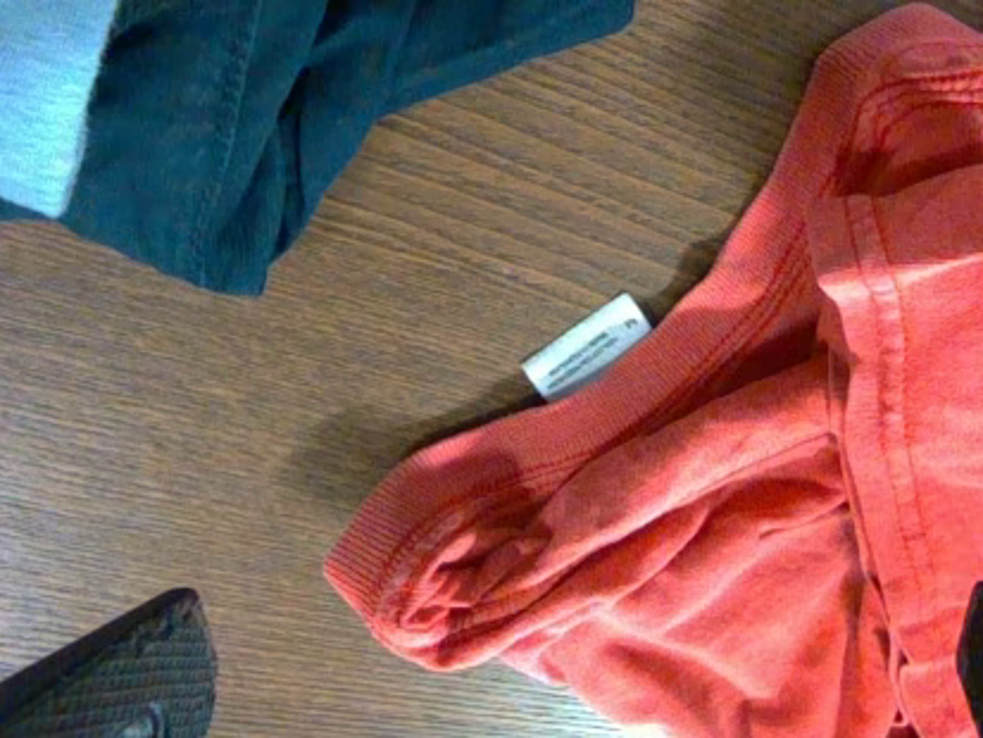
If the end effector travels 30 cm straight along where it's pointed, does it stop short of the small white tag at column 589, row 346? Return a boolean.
False
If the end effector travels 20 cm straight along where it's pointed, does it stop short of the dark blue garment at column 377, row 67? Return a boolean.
False
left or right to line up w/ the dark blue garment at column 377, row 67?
Easy: left.
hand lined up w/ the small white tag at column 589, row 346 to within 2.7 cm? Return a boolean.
True
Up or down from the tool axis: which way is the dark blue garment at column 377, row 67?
It's up.
